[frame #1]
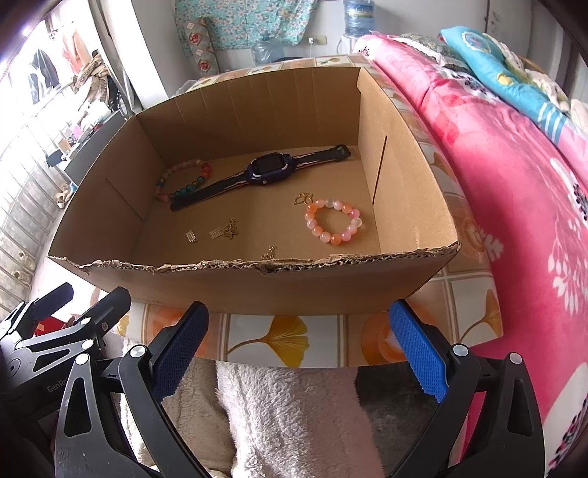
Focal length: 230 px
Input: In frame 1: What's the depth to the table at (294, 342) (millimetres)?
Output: about 170 mm
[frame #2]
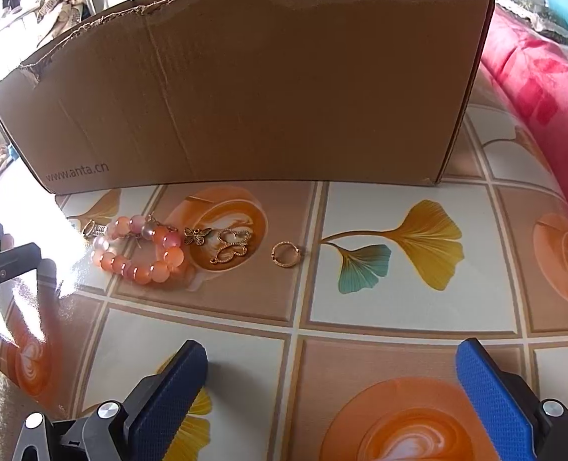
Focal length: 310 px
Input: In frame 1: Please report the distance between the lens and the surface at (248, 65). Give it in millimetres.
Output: about 1554 mm
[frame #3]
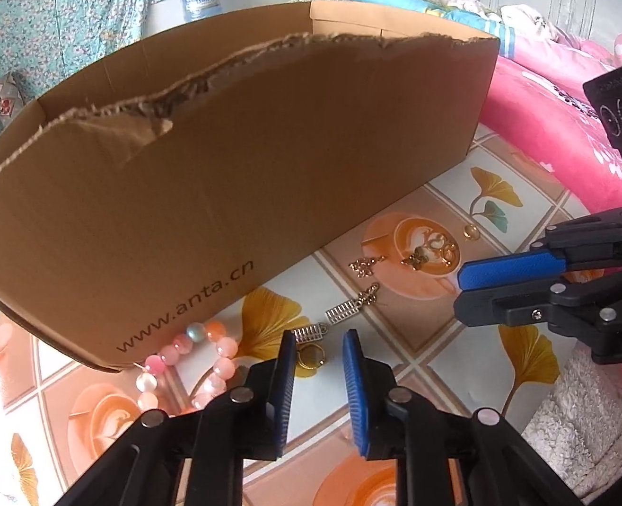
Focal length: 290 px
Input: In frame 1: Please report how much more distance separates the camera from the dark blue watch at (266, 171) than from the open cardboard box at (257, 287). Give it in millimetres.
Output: about 139 mm
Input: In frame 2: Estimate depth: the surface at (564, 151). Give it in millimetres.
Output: about 183 mm
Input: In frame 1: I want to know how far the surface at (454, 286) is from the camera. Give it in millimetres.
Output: about 171 mm
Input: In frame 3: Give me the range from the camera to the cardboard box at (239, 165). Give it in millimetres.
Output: about 91 mm
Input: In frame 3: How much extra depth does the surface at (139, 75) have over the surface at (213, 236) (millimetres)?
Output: about 91 mm
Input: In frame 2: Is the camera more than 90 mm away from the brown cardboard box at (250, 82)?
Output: yep
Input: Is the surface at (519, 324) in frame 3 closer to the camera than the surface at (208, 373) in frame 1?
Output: yep
